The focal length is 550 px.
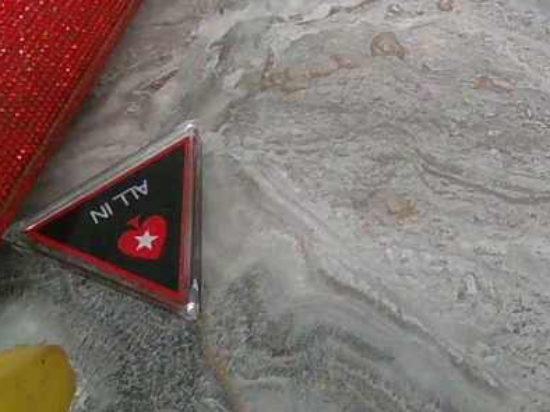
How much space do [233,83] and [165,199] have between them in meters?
0.058

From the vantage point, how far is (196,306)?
0.162 meters

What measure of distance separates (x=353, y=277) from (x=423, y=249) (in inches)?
0.88

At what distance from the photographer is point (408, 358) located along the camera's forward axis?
0.471 ft

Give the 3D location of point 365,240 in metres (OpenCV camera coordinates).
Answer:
(0.027, 0.010, 0.164)

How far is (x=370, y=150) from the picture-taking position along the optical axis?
182 mm

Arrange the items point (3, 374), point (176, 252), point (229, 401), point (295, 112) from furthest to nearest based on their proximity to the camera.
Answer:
point (295, 112), point (176, 252), point (229, 401), point (3, 374)

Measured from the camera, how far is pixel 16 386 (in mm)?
87

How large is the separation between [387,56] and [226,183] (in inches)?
3.13

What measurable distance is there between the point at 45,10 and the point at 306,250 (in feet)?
0.399

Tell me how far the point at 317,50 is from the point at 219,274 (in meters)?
0.098

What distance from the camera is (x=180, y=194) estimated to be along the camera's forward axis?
0.582 feet

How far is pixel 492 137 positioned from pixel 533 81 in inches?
1.24

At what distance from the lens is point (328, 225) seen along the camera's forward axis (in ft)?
0.555

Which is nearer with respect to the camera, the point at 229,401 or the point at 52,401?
the point at 52,401

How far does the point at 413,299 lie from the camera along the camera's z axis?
5.97 inches

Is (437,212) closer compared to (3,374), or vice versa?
(3,374)

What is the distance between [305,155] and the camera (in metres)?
0.185

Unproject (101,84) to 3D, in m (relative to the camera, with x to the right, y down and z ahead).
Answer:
(-0.067, -0.048, 0.219)

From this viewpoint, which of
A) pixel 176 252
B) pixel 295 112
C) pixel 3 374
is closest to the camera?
pixel 3 374

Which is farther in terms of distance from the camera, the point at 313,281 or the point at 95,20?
the point at 95,20

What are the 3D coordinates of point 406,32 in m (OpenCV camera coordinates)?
(0.052, -0.069, 0.209)

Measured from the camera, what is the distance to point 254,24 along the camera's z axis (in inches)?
8.88
